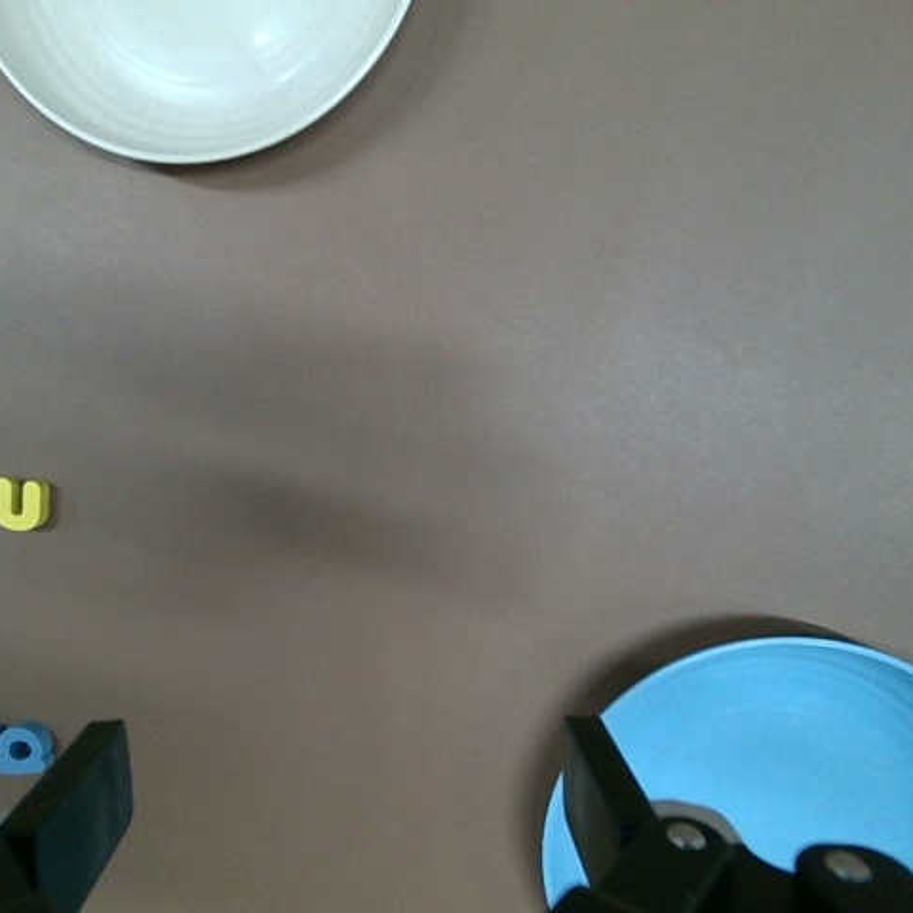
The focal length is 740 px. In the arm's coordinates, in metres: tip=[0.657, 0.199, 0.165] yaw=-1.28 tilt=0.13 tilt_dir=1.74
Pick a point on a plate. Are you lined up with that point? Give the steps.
Plate: pixel (156, 80)
Going straight down, the gripper lands at: (416, 555)
Offset right in the image ≈ -0.109 m
Offset up in the image ≈ 0.206 m
Image right, in the arm's axes = (cos(yaw), sin(yaw)) = (cos(-1.28), sin(-1.28)) = (0.287, -0.958)
Image up, in the arm's axes = (-sin(yaw), cos(yaw)) = (0.958, 0.287)
Move = offset right × image right + offset up × image up = -0.109 × (0.287, -0.958) + 0.206 × (0.958, 0.287) = (0.166, 0.164) m
Target = tip + move = (0.657, 0.199) + (0.166, 0.164) = (0.823, 0.363) m
Distance to move = √(0.166² + 0.164²) = 0.233 m
Lined up (within 0.02 m)? 0.233 ≥ 0.02, so no
